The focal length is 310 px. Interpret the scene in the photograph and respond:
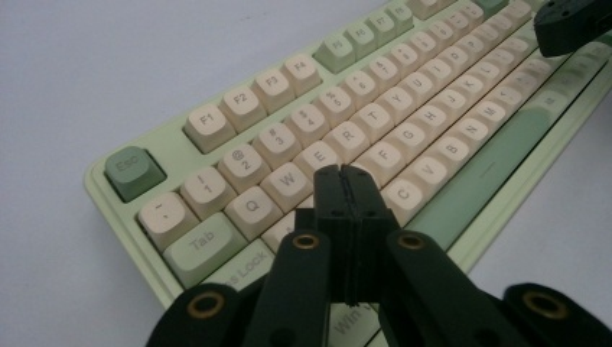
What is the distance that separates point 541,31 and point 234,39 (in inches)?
7.58

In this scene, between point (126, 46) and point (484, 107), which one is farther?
point (126, 46)

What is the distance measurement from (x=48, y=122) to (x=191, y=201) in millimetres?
131

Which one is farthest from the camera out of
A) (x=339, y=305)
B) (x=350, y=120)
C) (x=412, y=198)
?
(x=350, y=120)

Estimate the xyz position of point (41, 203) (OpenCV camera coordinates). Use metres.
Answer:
(-0.135, 0.015, 0.158)

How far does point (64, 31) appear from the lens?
23.4 centimetres

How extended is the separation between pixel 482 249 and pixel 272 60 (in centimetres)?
17.7

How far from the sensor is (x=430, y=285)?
0.183 feet

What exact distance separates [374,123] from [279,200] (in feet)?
0.204

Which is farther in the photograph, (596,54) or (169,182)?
(596,54)

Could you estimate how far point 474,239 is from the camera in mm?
133

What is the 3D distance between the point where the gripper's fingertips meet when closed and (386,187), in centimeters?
3.7

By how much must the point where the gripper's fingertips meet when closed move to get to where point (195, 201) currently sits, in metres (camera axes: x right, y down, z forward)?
(-0.053, 0.004, 0.011)

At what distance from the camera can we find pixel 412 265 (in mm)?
61

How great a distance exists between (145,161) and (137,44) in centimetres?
14.6

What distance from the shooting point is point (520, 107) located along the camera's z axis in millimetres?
177

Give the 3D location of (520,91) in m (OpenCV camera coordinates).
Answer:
(0.121, -0.046, 0.176)

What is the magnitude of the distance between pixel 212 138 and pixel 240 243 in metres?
0.050

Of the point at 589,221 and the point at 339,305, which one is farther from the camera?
the point at 589,221

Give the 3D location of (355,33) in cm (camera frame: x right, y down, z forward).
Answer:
(2.9, -8.2, 18.2)

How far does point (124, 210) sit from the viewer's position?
12.6cm

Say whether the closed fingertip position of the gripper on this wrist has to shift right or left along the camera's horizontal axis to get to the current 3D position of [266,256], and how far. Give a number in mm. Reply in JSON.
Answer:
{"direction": "left", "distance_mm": 25}

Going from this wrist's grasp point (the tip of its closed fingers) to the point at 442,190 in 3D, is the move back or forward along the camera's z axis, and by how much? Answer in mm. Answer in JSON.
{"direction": "forward", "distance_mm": 29}

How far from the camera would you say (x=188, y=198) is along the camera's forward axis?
12.7 centimetres

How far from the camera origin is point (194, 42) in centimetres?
23.2

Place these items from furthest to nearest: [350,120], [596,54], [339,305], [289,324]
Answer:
[596,54], [350,120], [339,305], [289,324]

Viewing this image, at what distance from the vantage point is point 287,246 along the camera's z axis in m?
0.069
